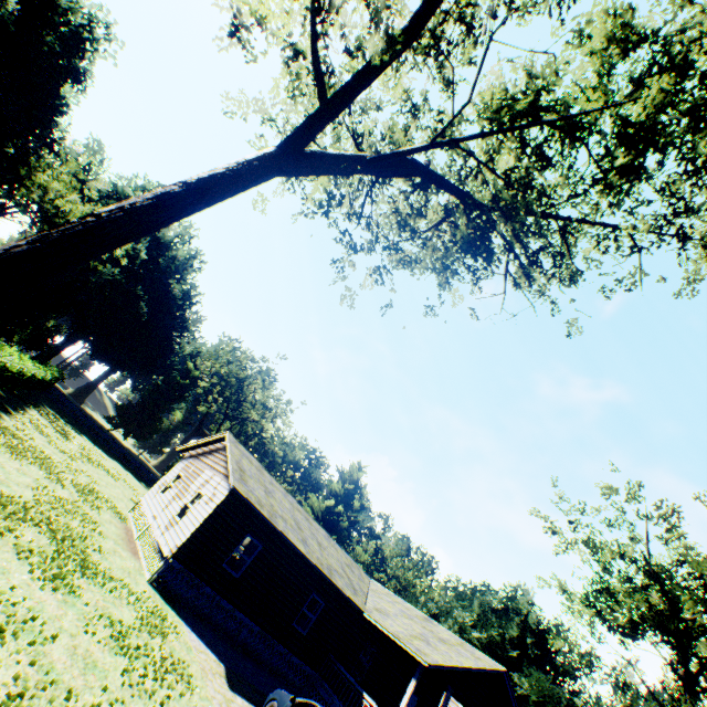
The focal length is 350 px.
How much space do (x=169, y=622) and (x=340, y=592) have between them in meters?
8.33

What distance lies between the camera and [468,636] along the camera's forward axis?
50.2 meters

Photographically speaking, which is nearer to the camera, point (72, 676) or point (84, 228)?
point (84, 228)

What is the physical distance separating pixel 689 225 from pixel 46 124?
2363 inches

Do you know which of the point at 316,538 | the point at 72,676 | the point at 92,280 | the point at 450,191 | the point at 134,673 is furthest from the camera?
the point at 92,280

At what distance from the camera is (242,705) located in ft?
36.2

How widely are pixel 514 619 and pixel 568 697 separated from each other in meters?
9.99

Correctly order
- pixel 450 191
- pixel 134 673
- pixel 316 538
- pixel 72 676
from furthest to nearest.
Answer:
pixel 316 538, pixel 450 191, pixel 134 673, pixel 72 676

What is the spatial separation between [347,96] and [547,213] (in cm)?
770

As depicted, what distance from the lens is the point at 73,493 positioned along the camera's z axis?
16.3 metres

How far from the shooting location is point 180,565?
1454 centimetres

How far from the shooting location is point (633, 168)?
849 centimetres

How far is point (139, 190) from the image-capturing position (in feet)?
224

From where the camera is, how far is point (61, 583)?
8617mm

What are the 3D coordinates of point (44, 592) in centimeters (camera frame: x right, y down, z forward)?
(-693, 536, 793)

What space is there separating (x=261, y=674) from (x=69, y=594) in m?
10.7

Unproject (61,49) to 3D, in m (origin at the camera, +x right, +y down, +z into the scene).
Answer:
(-42.70, -44.47, 51.66)

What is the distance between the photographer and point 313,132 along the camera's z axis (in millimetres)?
6719

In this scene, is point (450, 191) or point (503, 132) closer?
point (503, 132)

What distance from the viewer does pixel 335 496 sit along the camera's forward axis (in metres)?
62.0

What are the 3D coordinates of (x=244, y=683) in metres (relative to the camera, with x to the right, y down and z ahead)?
(-3.93, 11.91, 12.77)

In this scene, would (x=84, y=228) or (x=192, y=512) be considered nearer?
(x=84, y=228)

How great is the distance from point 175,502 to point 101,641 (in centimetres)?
1145
